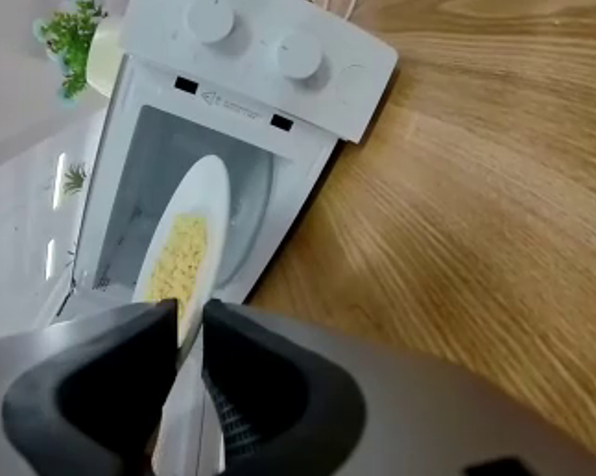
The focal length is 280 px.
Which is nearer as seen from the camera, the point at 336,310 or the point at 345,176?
the point at 336,310

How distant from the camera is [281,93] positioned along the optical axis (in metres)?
0.217

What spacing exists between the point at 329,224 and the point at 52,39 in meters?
0.443

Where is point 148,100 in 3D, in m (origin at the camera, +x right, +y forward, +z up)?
(-0.136, 0.213, 0.128)

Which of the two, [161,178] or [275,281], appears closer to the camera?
[275,281]

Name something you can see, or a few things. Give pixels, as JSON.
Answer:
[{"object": "plate", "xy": [205, 189]}]

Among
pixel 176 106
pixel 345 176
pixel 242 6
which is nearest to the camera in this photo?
pixel 242 6

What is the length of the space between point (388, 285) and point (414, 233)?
0.136 feet

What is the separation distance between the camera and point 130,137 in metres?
0.227

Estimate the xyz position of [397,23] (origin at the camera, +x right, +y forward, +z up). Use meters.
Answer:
(0.128, 0.261, 0.221)

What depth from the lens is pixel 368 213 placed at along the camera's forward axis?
0.858ft

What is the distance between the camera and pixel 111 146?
0.226 metres

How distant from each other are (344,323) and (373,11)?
36.3 cm

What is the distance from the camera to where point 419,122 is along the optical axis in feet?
0.736

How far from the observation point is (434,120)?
21.1cm

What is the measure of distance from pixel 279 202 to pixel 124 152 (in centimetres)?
18.0

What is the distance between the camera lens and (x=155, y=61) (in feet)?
0.567

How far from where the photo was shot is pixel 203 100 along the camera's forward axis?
22.9 centimetres
